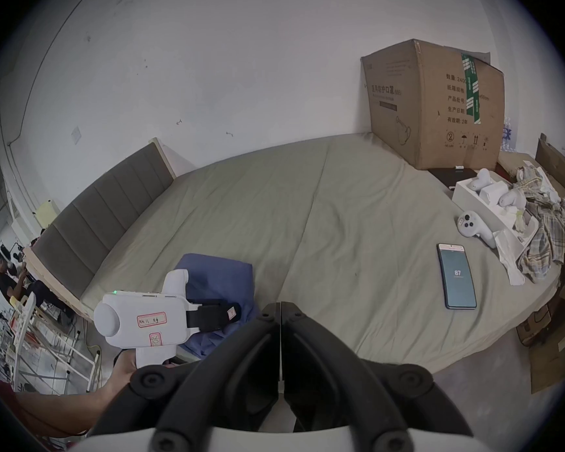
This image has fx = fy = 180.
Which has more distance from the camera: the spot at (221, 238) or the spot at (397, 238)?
The spot at (221, 238)

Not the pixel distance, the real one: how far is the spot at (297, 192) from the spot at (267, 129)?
70.8 cm

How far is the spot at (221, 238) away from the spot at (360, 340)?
43.4 cm

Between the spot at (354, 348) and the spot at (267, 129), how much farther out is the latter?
85.0 cm

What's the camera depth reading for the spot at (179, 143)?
114.7 cm

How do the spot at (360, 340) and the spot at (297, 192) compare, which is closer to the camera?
The spot at (360, 340)

